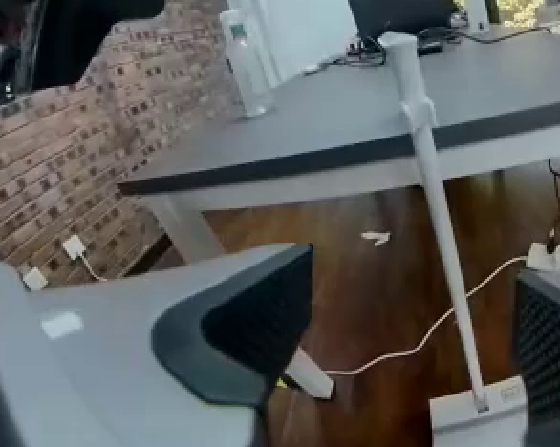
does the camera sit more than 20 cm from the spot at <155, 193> yes
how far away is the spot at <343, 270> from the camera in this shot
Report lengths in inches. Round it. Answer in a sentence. The range from the camera to the spot at <343, 270> is 47 in.
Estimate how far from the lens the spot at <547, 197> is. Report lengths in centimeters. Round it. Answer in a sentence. The spot at <547, 197> has a depth from the camera of 84 cm.
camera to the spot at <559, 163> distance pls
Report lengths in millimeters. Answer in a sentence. The z-distance from the camera to the spot at <559, 163> is 897 mm.
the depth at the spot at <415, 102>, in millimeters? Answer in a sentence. The distance between the lens and the spot at <415, 102> is 185 mm.
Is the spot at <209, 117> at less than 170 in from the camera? yes
